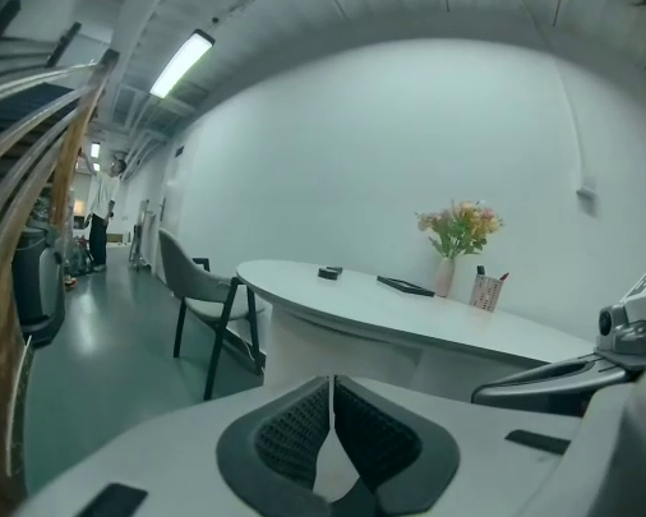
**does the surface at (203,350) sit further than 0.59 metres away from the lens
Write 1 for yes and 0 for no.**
1

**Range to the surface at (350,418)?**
0.077 metres

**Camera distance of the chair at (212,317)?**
0.863 metres

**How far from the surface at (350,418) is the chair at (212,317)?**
0.989 metres

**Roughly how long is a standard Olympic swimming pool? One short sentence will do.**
An Olympic swimming pool is 50 metres long.

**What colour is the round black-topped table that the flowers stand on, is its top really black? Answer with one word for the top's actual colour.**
White

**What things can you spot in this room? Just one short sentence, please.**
There is a vase of flowers, a pen holder, a white table, a chair, a person in the background and some robot gripper parts.

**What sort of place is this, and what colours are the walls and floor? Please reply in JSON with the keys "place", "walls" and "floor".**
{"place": "indoor workspace", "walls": "white", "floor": "green"}

